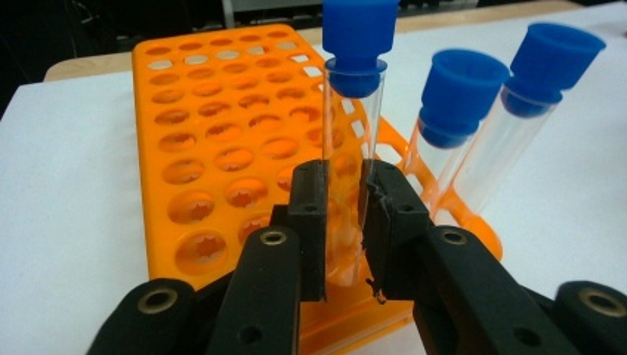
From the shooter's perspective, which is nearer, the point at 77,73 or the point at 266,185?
the point at 266,185

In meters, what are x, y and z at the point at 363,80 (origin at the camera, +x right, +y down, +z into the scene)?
(0.010, -0.019, 0.062)

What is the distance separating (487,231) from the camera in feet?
0.411

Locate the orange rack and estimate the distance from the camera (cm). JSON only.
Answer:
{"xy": [215, 139], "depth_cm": 16.5}

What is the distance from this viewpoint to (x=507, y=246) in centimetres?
17.7

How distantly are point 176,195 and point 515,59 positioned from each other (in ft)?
0.413

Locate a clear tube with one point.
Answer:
[352,139]

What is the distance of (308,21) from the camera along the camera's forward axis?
2.035m

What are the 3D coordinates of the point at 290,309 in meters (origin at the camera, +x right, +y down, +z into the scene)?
(-0.004, 0.022, 0.053)

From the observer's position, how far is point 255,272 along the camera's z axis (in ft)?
0.200

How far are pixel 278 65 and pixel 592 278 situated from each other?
217 mm

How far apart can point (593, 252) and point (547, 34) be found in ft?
0.519

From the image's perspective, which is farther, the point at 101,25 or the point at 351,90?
the point at 101,25

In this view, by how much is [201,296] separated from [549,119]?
0.307m

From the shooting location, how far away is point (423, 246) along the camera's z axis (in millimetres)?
72

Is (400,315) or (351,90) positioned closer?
(351,90)

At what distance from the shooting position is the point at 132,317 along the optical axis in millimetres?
54

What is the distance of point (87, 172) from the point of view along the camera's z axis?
211 millimetres

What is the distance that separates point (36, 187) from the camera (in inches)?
7.86
